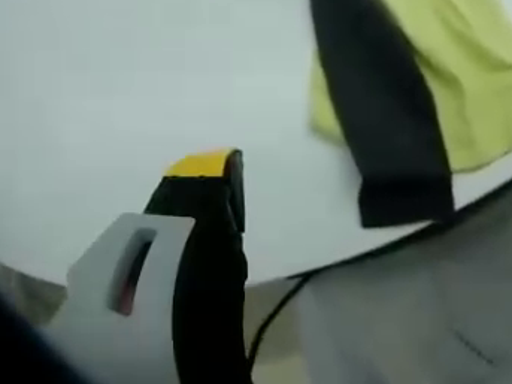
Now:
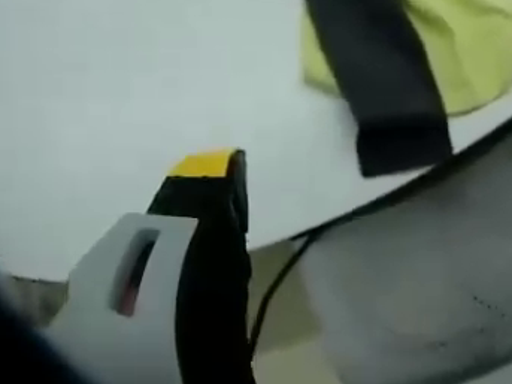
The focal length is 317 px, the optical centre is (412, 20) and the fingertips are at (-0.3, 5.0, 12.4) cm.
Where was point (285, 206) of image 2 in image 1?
[284, 246]
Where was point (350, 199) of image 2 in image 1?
[347, 247]
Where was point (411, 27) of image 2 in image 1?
[422, 80]
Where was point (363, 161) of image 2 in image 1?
[363, 213]
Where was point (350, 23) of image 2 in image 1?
[360, 72]
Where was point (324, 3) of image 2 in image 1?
[335, 49]
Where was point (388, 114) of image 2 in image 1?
[393, 169]
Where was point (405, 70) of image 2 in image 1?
[412, 125]
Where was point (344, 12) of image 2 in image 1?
[354, 60]
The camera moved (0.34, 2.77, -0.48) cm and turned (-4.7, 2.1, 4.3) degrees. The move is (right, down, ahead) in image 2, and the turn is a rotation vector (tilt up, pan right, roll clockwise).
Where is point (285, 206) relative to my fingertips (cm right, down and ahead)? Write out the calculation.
Match in image 1: (284, 246)
Lens distortion: too large to triangulate
Depth ≈ 21.3 cm
Right of the camera ≈ -10.5 cm
Down from the camera ≈ 15.3 cm
From the fingertips = (right, down, depth) - fingertips = (-10.5, 15.3, 21.3) - (-0.3, 5.0, 12.4) = (-10.2, 10.3, 8.9) cm
If I closed now, would that point be between the fingertips? no
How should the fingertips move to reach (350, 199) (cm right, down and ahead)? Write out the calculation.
Match in image 1: (347, 247)
Lens distortion: too large to triangulate
Depth ≈ 23.2 cm
Right of the camera ≈ -5.3 cm
Down from the camera ≈ 15.0 cm
From the fingertips = (right, down, depth) - fingertips = (-5.3, 15.0, 23.2) - (-0.3, 5.0, 12.4) = (-5.0, 10.0, 10.8) cm
If I closed now, would that point be between the fingertips? no
